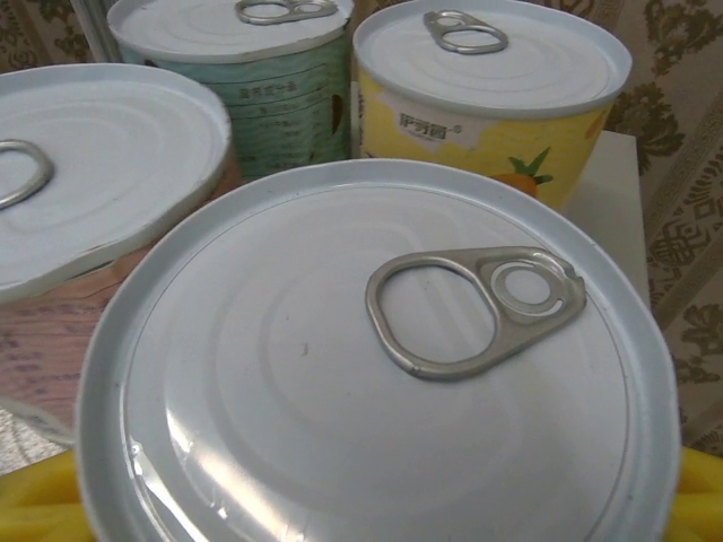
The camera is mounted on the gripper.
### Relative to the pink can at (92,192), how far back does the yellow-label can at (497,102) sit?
2.2 cm

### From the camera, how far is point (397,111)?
11.0 cm

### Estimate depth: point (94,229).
7.3 cm

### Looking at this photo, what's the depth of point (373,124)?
12.0 cm

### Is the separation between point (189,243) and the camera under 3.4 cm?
No

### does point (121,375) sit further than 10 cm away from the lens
No

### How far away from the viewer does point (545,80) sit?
11.0 cm

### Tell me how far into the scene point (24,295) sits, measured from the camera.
6.6 cm

